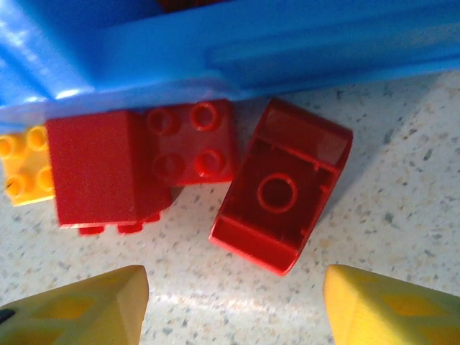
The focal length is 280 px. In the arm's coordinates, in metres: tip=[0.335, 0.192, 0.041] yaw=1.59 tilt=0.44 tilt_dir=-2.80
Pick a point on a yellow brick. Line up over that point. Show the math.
Yellow brick: at (25, 165)
Spot straight below the gripper: (245, 252)
Gap right in the image: about -0.087 m
Gap up in the image: about 0.039 m
Image right, in the arm's axes = (cos(yaw), sin(yaw)) = (cos(1.59), sin(1.59)) = (-0.019, 1.000)
Image up, in the arm's axes = (-sin(yaw), cos(yaw)) = (-1.000, -0.019)
Move = gap right * image right + gap up * image up = -0.087 * (-0.019, 1.000) + 0.039 * (-1.000, -0.019) = (-0.037, -0.088) m
New position = tip + move = (0.335, 0.192) + (-0.037, -0.088) = (0.298, 0.104) m
Length of the move = sqrt((-0.037)^2 + (-0.088)^2) = 0.095 m
Lined up already (within 0.02 m)? 0.095 >= 0.02, so no
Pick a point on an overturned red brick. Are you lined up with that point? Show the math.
Overturned red brick: at (282, 194)
Spot straight below the gripper: (245, 252)
Gap right in the image: about 0.016 m
Gap up in the image: about 0.027 m
Image right, in the arm's axes = (cos(yaw), sin(yaw)) = (cos(1.59), sin(1.59)) = (-0.019, 1.000)
Image up, in the arm's axes = (-sin(yaw), cos(yaw)) = (-1.000, -0.019)
Move = gap right * image right + gap up * image up = 0.016 * (-0.019, 1.000) + 0.027 * (-1.000, -0.019) = (-0.027, 0.015) m
New position = tip + move = (0.335, 0.192) + (-0.027, 0.015) = (0.308, 0.207) m
Length of the move = sqrt((-0.027)^2 + 0.015^2) = 0.031 m
Lined up (within 0.02 m)? 0.031 >= 0.02, so no
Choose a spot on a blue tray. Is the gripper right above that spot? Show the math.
Blue tray: at (287, 50)
Spot straight below the gripper: (245, 252)
Gap right in the image: about 0.016 m
Gap up in the image: about 0.063 m
Image right, in the arm's axes = (cos(yaw), sin(yaw)) = (cos(1.59), sin(1.59)) = (-0.019, 1.000)
Image up, in the arm's axes = (-sin(yaw), cos(yaw)) = (-1.000, -0.019)
Move = gap right * image right + gap up * image up = 0.016 * (-0.019, 1.000) + 0.063 * (-1.000, -0.019) = (-0.063, 0.015) m
New position = tip + move = (0.335, 0.192) + (-0.063, 0.015) = (0.272, 0.207) m
Length of the move = sqrt((-0.063)^2 + 0.015^2) = 0.065 m
Lined up (within 0.02 m)? 0.065 >= 0.02, so no
